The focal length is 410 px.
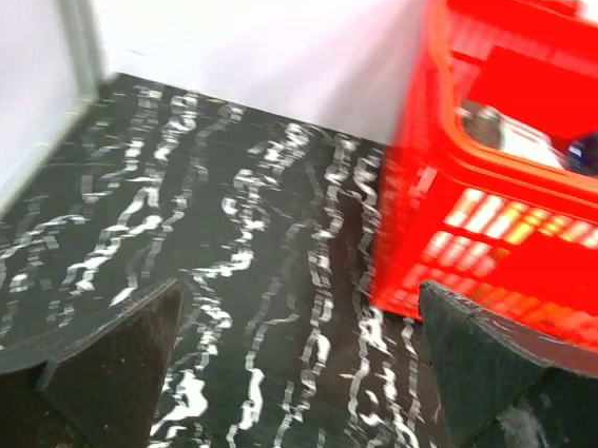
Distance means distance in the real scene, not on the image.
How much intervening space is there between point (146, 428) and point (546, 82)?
0.545 metres

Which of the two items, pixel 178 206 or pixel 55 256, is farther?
pixel 178 206

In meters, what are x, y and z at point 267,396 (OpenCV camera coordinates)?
(-0.028, 0.152, 0.357)

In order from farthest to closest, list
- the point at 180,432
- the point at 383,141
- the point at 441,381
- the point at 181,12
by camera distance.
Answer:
1. the point at 383,141
2. the point at 181,12
3. the point at 180,432
4. the point at 441,381

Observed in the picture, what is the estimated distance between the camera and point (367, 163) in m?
0.579

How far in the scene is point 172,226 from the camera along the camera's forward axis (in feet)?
1.469

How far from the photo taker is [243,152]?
54.2 centimetres

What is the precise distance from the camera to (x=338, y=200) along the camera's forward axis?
0.523 metres

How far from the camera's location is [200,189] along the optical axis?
488 millimetres

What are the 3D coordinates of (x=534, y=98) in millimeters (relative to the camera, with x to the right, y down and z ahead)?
(285, -152, 496)

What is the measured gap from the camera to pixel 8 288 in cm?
37.0

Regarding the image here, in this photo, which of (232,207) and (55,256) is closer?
(55,256)

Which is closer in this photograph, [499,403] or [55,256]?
[499,403]

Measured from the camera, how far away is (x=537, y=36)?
454 millimetres

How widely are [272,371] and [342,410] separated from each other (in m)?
0.072

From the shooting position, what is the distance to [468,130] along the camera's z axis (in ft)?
1.434

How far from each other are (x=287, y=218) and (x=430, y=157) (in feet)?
0.823

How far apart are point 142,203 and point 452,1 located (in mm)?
404

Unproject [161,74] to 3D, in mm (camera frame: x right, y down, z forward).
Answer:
(-194, -212, 587)

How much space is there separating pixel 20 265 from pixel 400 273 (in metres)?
0.353

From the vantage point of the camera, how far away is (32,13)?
44.0cm

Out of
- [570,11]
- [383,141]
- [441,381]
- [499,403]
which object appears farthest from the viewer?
[383,141]

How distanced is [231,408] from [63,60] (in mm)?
457
